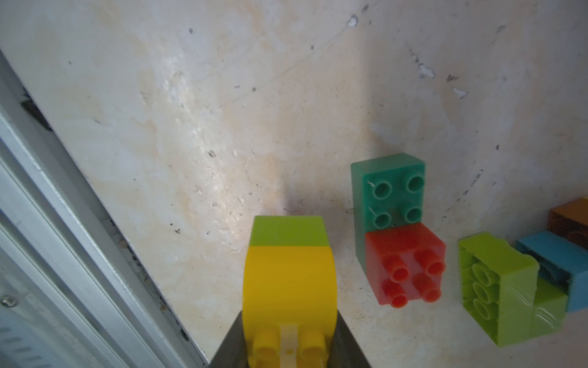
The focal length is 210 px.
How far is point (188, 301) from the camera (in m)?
0.158
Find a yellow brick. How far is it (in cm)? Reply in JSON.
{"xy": [288, 280], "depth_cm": 7.2}
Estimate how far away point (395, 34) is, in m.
0.096
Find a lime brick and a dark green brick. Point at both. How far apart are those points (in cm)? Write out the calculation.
Lime brick: pixel (288, 231), depth: about 8.7 cm
Dark green brick: pixel (393, 187), depth: about 10.6 cm
Difference across the image: about 5.7 cm
Depth difference = 10.6 - 8.7 = 1.9 cm
Straight-line distance = sqrt(difference across the image^2 + depth difference^2) = sqrt(5.7^2 + 1.9^2) = 6.0 cm
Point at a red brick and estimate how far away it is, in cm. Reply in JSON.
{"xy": [404, 264], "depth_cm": 9.7}
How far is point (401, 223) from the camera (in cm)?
11.3
